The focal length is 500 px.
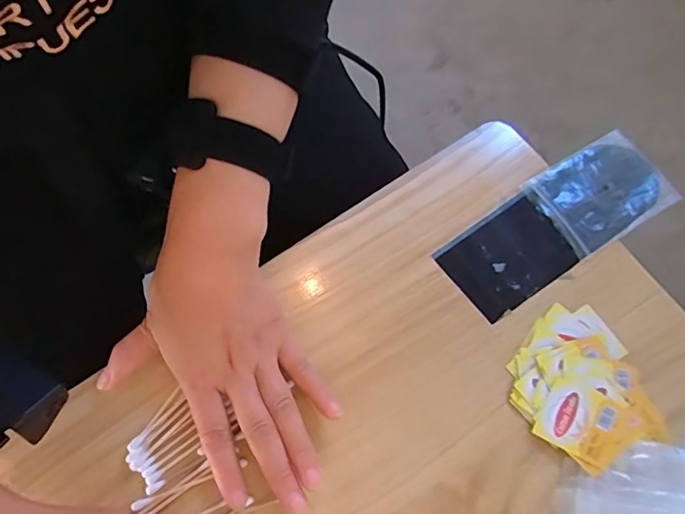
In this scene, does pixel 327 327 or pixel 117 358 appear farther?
pixel 327 327

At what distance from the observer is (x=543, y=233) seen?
1.215 ft

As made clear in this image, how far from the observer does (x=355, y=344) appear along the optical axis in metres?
0.321

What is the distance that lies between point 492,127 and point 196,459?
0.315 meters

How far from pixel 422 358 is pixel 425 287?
0.049 metres

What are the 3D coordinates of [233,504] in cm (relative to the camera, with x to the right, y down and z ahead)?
(-6.3, 14.3, 27.0)

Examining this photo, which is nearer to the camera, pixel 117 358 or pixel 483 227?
pixel 117 358

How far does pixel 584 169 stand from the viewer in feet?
1.292

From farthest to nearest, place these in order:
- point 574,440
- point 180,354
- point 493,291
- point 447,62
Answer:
1. point 447,62
2. point 493,291
3. point 574,440
4. point 180,354

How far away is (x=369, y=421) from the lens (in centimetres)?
30.3

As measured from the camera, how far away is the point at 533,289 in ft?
1.172

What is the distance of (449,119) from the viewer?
40.69 inches

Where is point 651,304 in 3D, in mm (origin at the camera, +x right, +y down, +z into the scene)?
(199, 33, 363)

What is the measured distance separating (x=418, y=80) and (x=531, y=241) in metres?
0.788

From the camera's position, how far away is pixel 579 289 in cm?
36.3

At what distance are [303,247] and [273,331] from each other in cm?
6.9

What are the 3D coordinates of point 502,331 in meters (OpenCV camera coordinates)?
(0.100, 0.050, 0.341)

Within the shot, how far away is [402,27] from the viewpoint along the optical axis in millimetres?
1116

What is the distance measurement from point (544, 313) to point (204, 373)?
8.86 inches

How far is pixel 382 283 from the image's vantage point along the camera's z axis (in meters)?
0.340

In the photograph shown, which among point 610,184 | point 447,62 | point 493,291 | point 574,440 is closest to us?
point 574,440

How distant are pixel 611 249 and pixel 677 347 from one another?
0.241ft
